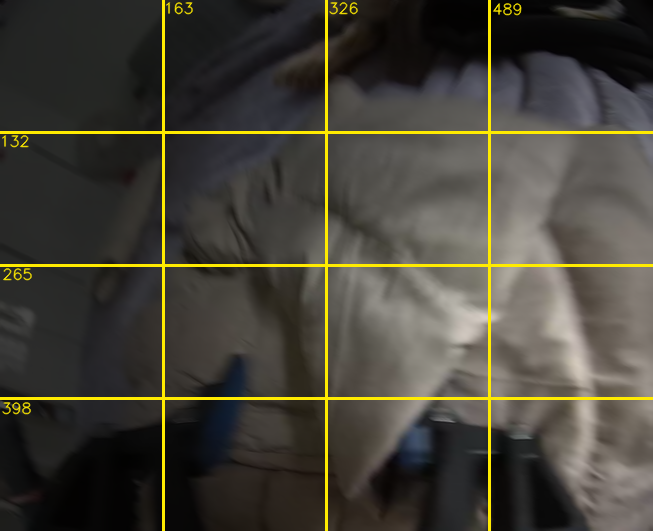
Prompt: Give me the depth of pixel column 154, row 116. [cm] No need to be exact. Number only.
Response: 96

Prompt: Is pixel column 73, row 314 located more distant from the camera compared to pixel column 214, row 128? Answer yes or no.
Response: Yes

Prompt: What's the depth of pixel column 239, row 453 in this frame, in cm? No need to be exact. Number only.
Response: 14

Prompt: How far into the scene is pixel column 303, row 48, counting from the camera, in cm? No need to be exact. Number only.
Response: 49

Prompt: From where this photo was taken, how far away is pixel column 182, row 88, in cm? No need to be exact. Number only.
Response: 87

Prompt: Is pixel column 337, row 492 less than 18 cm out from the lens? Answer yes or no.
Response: Yes

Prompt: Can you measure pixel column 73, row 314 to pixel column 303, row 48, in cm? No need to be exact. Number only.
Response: 178

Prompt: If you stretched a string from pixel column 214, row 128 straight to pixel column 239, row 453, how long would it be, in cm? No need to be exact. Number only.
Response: 66

